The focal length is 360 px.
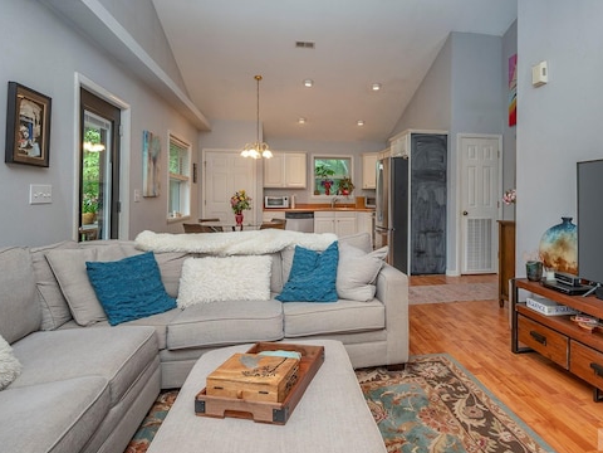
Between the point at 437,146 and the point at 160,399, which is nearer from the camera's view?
the point at 160,399

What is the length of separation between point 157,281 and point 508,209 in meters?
4.64

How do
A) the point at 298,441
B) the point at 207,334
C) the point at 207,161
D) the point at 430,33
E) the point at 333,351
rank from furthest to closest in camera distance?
the point at 207,161, the point at 430,33, the point at 207,334, the point at 333,351, the point at 298,441

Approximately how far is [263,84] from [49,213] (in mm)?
4056

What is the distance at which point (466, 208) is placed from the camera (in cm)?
509

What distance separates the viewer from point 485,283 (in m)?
4.68

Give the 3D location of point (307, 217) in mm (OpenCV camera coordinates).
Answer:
(135, -212, 7177)

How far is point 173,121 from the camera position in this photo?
5.44m

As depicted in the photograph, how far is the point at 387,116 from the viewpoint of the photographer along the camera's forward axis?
22.1 ft

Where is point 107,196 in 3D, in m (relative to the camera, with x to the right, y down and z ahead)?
(-1.89, -0.31, 3.67)

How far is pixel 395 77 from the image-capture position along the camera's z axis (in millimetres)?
5662

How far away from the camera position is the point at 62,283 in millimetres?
2116

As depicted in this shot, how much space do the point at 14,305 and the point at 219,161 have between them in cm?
552

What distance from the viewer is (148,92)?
4396 mm

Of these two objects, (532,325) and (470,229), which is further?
(470,229)

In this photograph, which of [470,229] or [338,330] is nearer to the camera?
[338,330]

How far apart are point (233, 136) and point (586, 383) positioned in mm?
6430

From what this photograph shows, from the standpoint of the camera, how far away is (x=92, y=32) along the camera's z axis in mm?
2896

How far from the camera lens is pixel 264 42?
16.0 feet

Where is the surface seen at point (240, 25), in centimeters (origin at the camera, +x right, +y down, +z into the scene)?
(-79, -264, 461)

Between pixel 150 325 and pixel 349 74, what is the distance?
15.8ft

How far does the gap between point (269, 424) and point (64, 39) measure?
300cm

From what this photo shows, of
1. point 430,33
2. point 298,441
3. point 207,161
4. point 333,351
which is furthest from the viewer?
point 207,161
